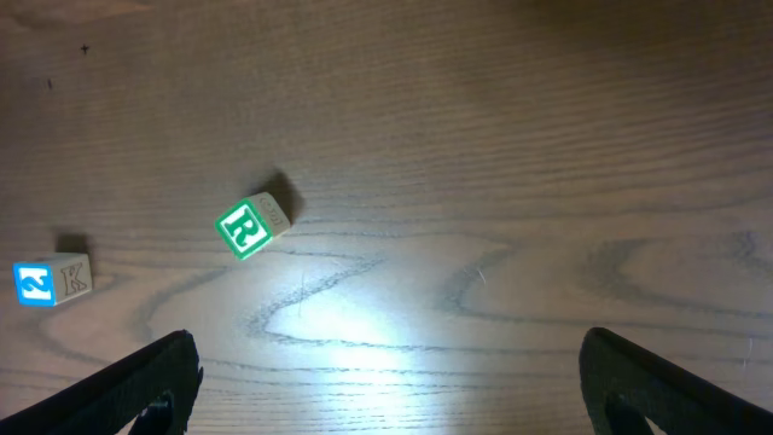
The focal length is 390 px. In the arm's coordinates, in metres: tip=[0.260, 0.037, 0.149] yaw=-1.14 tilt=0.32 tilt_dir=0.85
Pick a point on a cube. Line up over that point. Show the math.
Cube: at (52, 279)
Spot straight below the gripper: (417, 235)
Error right in the image ≈ -0.245 m
Error up in the image ≈ -0.034 m
Image right, in the arm's axes = (cos(yaw), sin(yaw)) = (cos(-1.14), sin(-1.14)) = (0.418, -0.909)
Image up, in the arm's axes = (-sin(yaw), cos(yaw)) = (0.909, 0.418)
Move = error right * image right + error up * image up = -0.245 * (0.418, -0.909) + (-0.034) * (0.909, 0.418) = (-0.133, 0.208) m
Goal = tip + move = (0.260, 0.037) + (-0.133, 0.208) = (0.127, 0.245) m
Distance to move = sqrt((-0.133)^2 + 0.208^2) = 0.247 m
Lined up before the move (within 0.02 m)? 0.247 >= 0.02, so no
